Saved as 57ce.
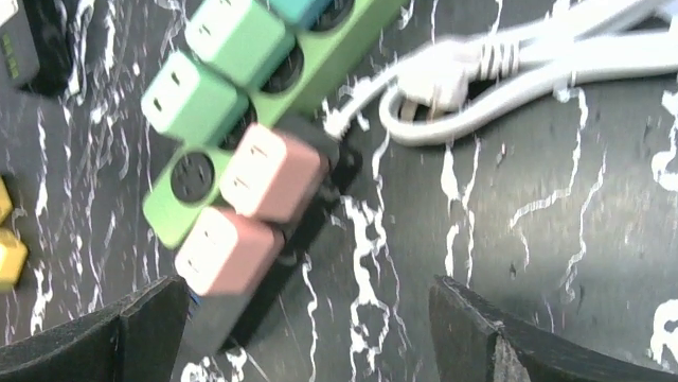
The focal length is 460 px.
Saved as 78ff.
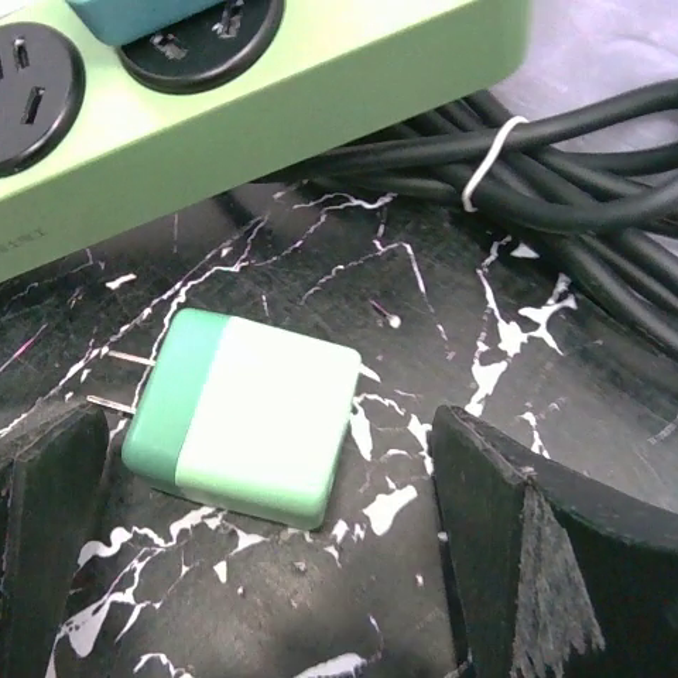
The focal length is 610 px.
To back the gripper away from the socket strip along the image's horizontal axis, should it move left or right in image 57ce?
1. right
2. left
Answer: 1
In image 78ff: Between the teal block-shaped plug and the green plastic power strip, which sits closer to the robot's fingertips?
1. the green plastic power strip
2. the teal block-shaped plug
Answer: 2
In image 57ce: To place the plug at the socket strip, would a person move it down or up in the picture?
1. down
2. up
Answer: 1
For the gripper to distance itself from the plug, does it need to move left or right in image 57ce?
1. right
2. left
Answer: 1
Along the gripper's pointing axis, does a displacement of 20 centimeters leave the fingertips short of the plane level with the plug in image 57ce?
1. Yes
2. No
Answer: 2
